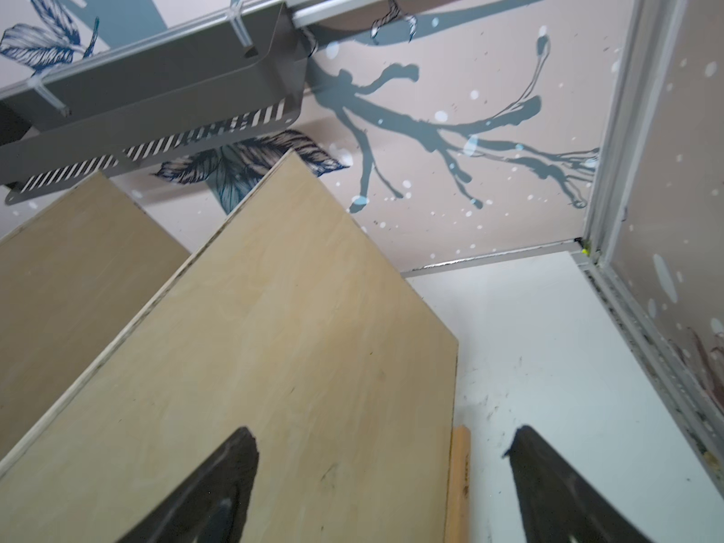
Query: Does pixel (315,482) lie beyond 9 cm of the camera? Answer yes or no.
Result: yes
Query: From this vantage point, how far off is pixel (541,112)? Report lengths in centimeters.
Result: Depth: 42.3 cm.
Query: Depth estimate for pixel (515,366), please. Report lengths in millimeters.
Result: I'd estimate 407 mm.
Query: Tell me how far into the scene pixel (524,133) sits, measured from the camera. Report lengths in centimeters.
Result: 44.4 cm from the camera.
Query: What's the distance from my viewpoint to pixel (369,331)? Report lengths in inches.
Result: I'd say 10.8 in.
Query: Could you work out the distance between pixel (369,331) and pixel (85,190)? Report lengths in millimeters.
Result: I get 289 mm.
